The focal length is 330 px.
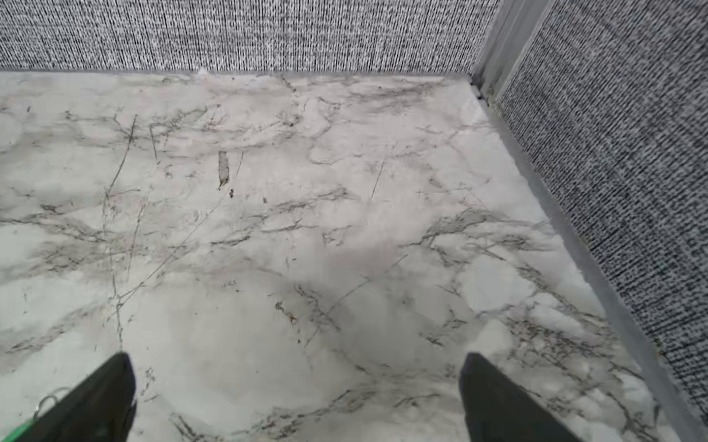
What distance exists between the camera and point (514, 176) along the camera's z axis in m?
0.347

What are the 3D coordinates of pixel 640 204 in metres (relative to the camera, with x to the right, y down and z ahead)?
(0.239, -0.017, 0.326)

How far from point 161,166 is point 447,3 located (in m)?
0.374

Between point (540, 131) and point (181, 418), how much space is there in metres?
0.440

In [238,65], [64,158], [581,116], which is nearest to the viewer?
[64,158]

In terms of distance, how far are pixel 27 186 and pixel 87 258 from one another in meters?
0.101

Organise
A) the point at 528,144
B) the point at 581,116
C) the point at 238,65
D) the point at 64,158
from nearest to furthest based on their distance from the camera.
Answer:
1. the point at 64,158
2. the point at 581,116
3. the point at 238,65
4. the point at 528,144

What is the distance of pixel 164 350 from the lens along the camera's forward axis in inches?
8.04

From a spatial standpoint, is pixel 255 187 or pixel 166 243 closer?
pixel 166 243

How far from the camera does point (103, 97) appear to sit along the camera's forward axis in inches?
12.36

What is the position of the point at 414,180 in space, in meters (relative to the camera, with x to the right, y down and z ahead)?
(0.054, -0.037, 0.323)

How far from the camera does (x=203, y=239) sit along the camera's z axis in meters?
0.250

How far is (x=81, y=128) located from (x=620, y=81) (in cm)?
51.2

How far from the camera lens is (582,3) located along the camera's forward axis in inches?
14.03

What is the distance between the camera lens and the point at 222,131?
0.317m

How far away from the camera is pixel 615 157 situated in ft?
1.117

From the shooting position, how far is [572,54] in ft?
1.218

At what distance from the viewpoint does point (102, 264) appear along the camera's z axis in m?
0.223

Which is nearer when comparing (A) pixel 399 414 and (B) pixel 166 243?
(A) pixel 399 414

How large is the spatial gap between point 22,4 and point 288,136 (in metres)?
0.345

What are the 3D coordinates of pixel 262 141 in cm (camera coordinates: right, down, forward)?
(-9.4, -7.6, 31.8)

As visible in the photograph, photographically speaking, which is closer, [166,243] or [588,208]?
[166,243]

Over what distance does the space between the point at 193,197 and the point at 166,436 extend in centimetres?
16.1
